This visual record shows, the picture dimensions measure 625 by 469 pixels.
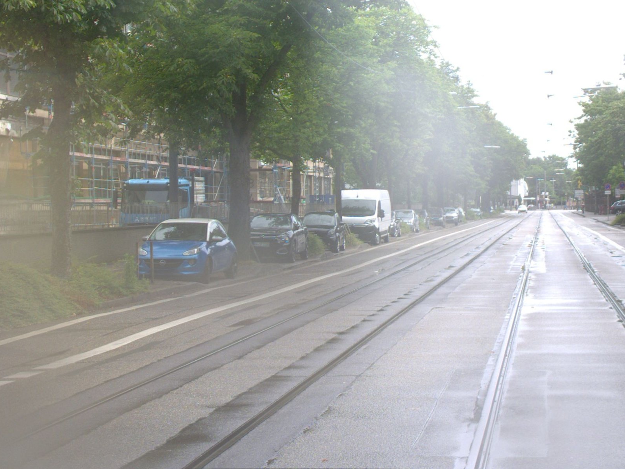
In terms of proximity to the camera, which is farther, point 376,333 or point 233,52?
point 233,52

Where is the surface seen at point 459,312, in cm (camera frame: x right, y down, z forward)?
(210, 111, 1917)

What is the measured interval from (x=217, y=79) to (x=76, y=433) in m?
23.8

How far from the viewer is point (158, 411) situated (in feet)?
34.0

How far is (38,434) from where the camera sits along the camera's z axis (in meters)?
9.30

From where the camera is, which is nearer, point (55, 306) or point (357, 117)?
point (55, 306)

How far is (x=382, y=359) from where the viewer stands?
1346cm

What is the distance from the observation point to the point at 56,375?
13.1 meters

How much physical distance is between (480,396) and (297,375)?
2.17m

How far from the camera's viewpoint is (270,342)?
15257 millimetres

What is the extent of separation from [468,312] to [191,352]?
5.73 m

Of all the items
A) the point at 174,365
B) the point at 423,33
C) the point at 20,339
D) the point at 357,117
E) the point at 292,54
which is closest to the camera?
the point at 174,365

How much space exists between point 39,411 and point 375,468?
3661mm

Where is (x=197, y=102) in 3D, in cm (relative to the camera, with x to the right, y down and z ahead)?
(-304, -346, 3537)

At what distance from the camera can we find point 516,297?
73.8 ft

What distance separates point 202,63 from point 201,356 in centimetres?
1832

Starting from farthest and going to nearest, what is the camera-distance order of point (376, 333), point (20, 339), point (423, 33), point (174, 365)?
point (423, 33) → point (20, 339) → point (376, 333) → point (174, 365)

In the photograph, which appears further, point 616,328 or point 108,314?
point 108,314

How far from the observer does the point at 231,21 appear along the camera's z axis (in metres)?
32.8

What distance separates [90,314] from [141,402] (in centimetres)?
1118

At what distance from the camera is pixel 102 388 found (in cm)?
1162

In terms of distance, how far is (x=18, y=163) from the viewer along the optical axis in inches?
2151

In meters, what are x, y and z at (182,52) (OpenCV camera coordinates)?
(-3.21, -4.45, 32.95)
